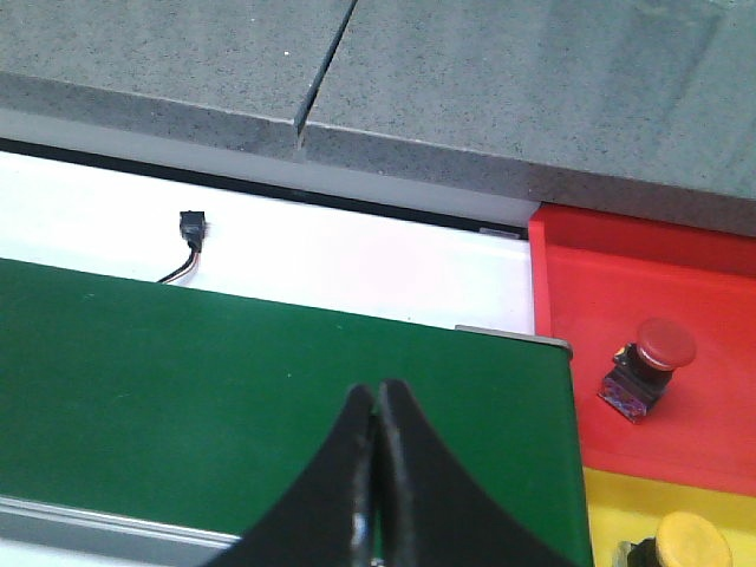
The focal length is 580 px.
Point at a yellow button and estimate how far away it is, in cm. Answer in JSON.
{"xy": [689, 542], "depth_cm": 29.9}
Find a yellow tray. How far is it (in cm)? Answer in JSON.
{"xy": [629, 507], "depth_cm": 38.0}
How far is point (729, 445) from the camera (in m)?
0.421
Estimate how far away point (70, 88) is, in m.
0.494
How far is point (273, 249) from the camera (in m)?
0.513
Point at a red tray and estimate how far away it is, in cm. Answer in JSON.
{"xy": [610, 272], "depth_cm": 53.2}
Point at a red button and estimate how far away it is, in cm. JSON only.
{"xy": [665, 343], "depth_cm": 38.4}
